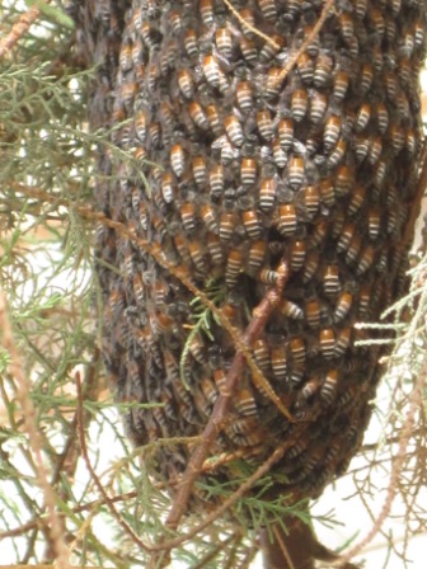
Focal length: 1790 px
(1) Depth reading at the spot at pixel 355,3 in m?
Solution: Close to 0.361 meters.
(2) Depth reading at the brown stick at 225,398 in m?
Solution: Close to 0.353 meters.
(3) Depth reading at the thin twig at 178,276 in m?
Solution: Close to 0.351 meters.
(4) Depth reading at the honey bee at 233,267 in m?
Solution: Close to 0.356 meters.
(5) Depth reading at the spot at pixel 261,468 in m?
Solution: Close to 0.361 meters.
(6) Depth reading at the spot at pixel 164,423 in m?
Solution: Close to 0.372 meters.
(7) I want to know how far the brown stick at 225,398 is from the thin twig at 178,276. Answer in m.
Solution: Around 0.026 meters, point to point.
